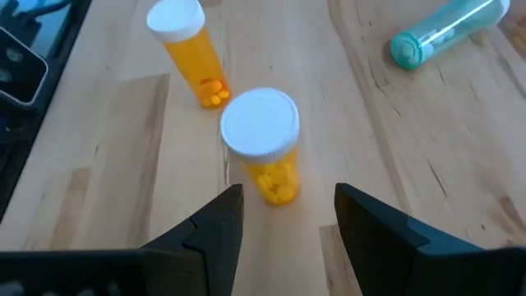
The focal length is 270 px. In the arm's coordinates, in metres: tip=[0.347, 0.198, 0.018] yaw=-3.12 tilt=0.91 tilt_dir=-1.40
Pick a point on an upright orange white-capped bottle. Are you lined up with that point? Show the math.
Upright orange white-capped bottle: pixel (263, 144)
Going straight down, the gripper lands at: (293, 193)
Error right in the image ≈ -0.006 m
Error up in the image ≈ 0.004 m
Image right, in the arm's axes = (cos(yaw), sin(yaw)) = (cos(-3.12), sin(-3.12)) = (-1.000, -0.022)
Image up, in the arm's axes = (-sin(yaw), cos(yaw)) = (0.022, -1.000)
Move = error right × image right + error up × image up = -0.006 × (-1.000, -0.022) + 0.004 × (0.022, -1.000) = (0.006, -0.004) m
Goal = tip + move = (0.347, 0.198) + (0.006, -0.004) = (0.353, 0.194) m
Distance to move = √(0.006² + (-0.004)²) = 0.007 m
Lined up (within 0.02 m)? 0.007 < 0.02, so yes
